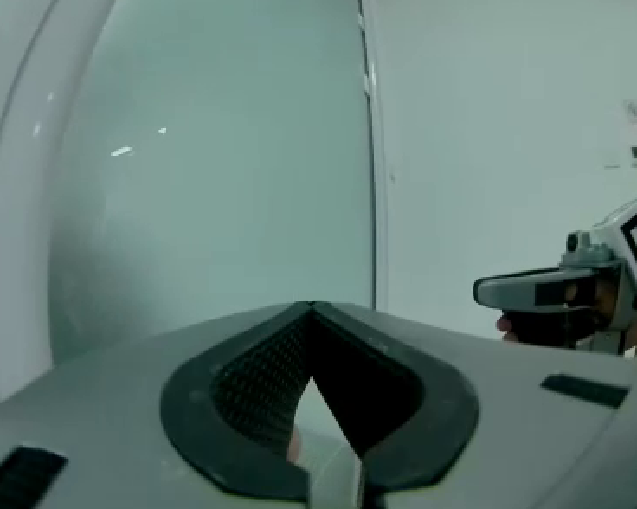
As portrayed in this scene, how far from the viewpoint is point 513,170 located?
3.203 ft

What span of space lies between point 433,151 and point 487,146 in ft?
0.815

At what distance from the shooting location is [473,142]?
3.354ft

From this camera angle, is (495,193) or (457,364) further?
(495,193)

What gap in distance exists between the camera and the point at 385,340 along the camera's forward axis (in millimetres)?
82

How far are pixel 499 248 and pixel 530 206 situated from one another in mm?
227

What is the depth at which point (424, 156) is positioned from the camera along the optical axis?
3.625 ft

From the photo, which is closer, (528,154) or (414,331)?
(414,331)

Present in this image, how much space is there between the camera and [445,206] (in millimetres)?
1101

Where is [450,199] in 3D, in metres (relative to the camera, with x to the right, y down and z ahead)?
(0.592, -0.217, 1.090)

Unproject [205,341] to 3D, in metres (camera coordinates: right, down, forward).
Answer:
(-0.034, 0.028, 0.078)

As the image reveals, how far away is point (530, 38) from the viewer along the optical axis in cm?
82.4

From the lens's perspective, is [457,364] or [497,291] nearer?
[457,364]

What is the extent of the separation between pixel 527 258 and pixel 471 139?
57.9 cm

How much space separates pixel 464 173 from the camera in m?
1.055

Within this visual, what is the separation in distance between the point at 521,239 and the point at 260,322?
1.268 m

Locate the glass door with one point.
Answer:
(213, 137)

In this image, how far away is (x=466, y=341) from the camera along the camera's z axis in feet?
0.256
